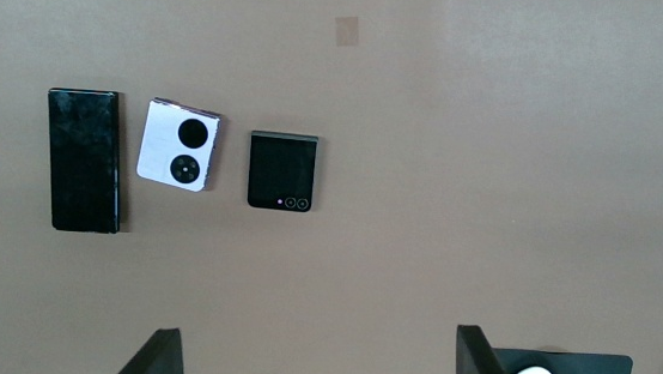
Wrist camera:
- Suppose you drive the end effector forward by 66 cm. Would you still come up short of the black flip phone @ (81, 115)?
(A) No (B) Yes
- (A) No
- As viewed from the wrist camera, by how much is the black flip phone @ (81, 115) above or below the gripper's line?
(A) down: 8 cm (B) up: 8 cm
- (B) up: 8 cm
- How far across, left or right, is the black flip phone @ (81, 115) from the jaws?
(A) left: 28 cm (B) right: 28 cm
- (A) left: 28 cm
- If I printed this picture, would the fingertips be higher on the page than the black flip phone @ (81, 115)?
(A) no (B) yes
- (A) no
